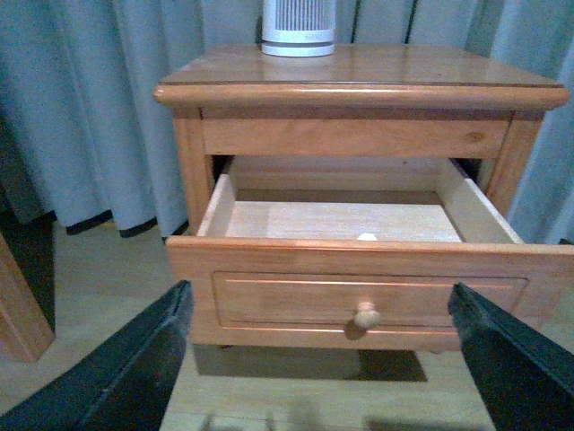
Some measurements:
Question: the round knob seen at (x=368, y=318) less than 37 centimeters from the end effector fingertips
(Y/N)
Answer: Y

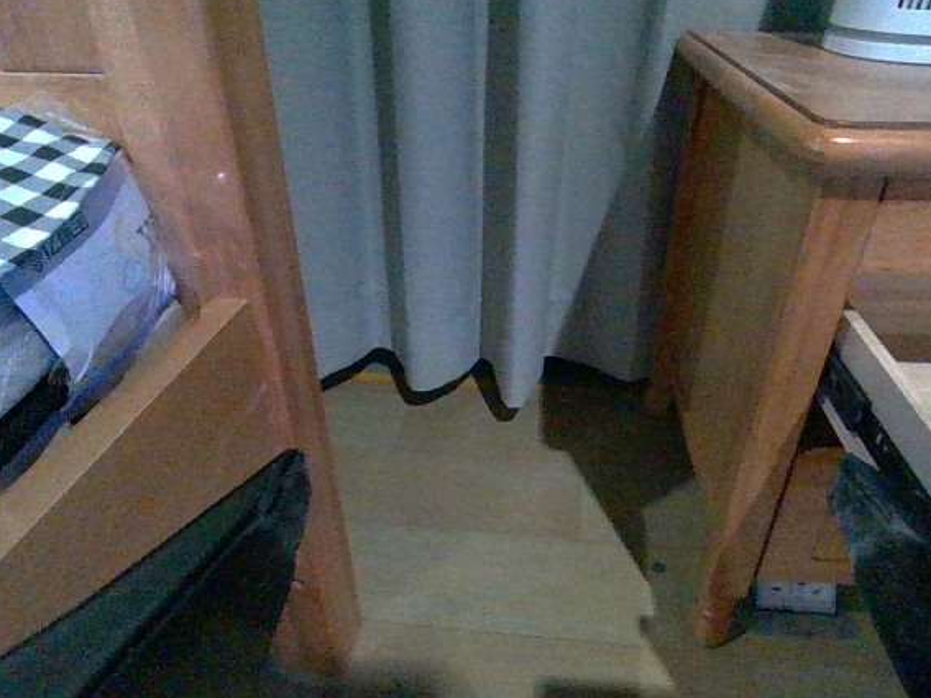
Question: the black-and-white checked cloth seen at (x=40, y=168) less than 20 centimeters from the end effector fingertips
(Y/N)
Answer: N

